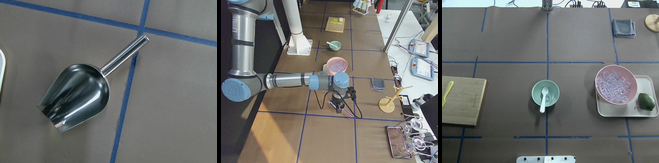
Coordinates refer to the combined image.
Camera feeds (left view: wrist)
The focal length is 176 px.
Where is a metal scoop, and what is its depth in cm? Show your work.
Location: (75, 98)
Opposite edges: (51, 122), (131, 42)
Span in the image = sqrt((131 - 51)^2 + (122 - 42)^2) = 113 px
True span: about 21.3 cm
Distance from the camera = focal length * true span / span in the image = 176 * 21.3 / 113 = 33.2 cm
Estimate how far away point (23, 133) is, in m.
0.352
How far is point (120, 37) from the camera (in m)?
0.339
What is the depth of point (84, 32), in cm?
34.0
